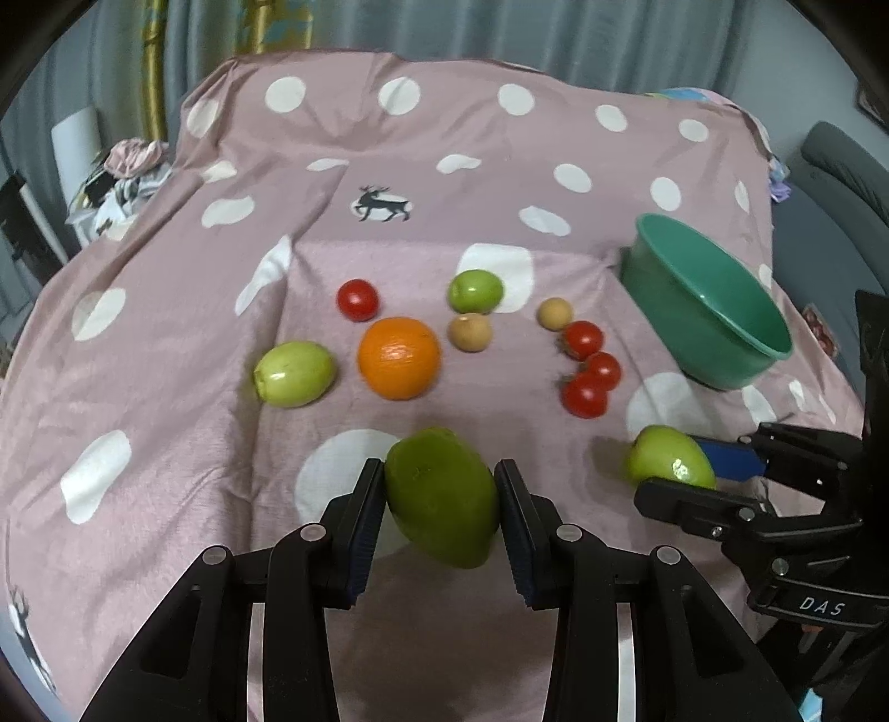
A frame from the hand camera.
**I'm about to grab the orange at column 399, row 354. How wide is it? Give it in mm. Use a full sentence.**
The breadth of the orange at column 399, row 354 is about 44 millimeters.

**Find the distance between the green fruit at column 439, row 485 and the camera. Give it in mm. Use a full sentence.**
The range from the camera to the green fruit at column 439, row 485 is 98 millimeters.

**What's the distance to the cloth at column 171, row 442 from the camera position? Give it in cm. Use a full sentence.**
The cloth at column 171, row 442 lies at roughly 12.8 centimeters from the camera.

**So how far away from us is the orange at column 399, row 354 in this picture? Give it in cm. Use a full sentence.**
The orange at column 399, row 354 sits 17.4 centimeters from the camera.

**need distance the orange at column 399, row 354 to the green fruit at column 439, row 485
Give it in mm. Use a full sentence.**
The Euclidean distance from the orange at column 399, row 354 to the green fruit at column 439, row 485 measures 90 millimeters.

